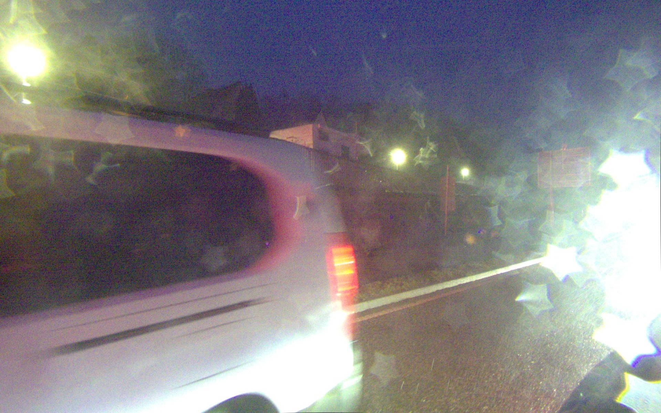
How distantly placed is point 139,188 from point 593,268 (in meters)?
10.1

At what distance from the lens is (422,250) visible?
10.4 meters

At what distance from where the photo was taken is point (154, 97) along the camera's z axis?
129 centimetres

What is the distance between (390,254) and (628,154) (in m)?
62.8

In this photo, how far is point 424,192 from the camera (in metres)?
18.9

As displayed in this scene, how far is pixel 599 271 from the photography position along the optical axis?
26.3 feet

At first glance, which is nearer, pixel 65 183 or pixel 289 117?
pixel 65 183

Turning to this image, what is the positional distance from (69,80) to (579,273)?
30.8 feet

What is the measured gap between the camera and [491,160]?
5643 cm

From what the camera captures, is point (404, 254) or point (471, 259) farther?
point (404, 254)

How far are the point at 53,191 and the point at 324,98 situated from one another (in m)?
1.21

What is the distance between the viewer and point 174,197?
127cm

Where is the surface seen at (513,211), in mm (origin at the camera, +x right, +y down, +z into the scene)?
(30862, 1420, 56406)

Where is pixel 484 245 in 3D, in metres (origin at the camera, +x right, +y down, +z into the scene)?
(5.51, 1.44, 11.84)

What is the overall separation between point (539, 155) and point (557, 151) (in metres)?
1.13

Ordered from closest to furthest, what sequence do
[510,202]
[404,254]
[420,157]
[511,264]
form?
[511,264] → [404,254] → [510,202] → [420,157]

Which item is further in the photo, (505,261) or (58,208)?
(505,261)

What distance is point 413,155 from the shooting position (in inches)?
2533

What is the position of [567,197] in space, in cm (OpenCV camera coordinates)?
(4229, -82, 5989)

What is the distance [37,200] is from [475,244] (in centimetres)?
1267

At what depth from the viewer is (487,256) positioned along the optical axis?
9.18m

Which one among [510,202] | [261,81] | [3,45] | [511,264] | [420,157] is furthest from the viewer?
[420,157]

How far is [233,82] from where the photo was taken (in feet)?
4.51
